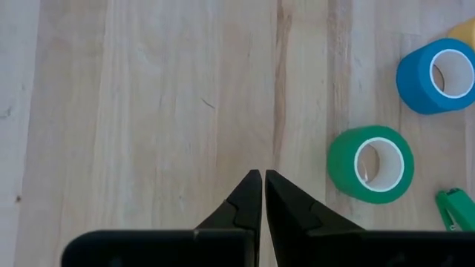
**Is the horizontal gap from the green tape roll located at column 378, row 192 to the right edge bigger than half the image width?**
no

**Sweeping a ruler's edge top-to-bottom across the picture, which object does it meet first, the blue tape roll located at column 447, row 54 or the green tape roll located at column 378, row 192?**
the blue tape roll

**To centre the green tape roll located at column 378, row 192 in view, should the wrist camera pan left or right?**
right

